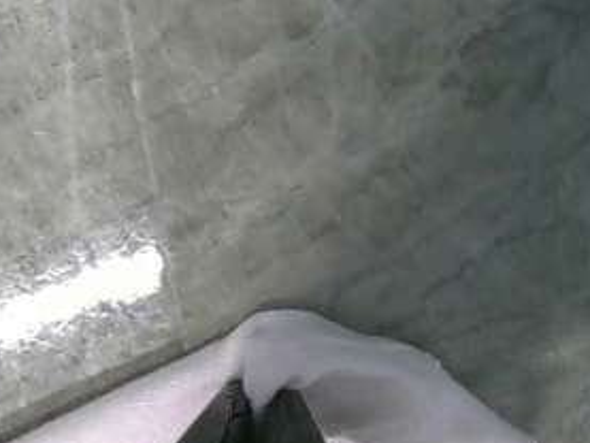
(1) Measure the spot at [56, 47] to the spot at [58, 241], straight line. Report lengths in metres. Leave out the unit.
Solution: 0.033
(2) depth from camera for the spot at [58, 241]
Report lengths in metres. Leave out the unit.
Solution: 0.142
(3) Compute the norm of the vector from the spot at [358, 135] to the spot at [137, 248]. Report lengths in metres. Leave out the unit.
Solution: 0.042
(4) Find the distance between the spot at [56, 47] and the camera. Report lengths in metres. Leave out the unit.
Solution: 0.129
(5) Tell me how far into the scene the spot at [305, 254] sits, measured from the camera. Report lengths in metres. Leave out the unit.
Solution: 0.142
